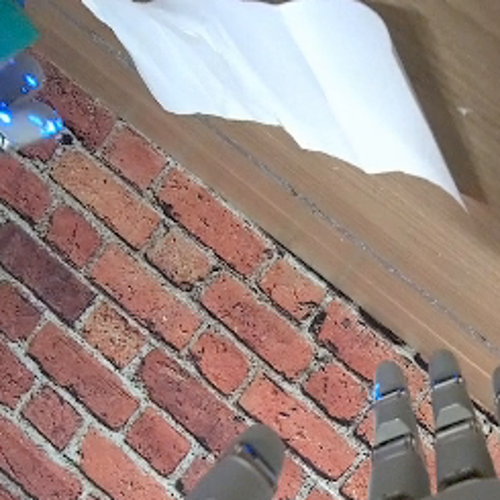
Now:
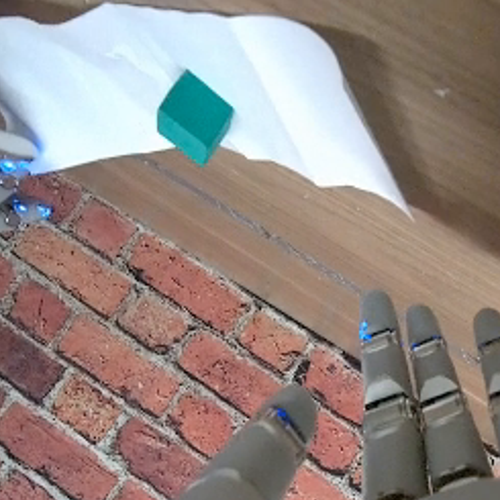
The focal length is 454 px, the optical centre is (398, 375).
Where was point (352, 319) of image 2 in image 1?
[369, 280]
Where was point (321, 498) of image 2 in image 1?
[326, 444]
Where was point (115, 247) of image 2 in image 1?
[146, 180]
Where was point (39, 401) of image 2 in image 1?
[71, 323]
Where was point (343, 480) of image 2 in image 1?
[349, 431]
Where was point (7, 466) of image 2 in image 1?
[39, 380]
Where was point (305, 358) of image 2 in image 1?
[321, 309]
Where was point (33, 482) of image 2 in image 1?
[62, 398]
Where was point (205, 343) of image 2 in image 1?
[227, 285]
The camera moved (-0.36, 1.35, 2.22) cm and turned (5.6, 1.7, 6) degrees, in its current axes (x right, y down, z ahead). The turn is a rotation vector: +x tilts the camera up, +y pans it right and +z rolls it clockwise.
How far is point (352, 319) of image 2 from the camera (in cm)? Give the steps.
Same point in image 1: (369, 280)
Lens distortion: small, but non-square pixels can throw off triangulation
Depth ≈ 47.0 cm
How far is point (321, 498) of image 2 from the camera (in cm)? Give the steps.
Same point in image 1: (326, 444)
Lens distortion: small, but non-square pixels can throw off triangulation
Depth ≈ 60.5 cm
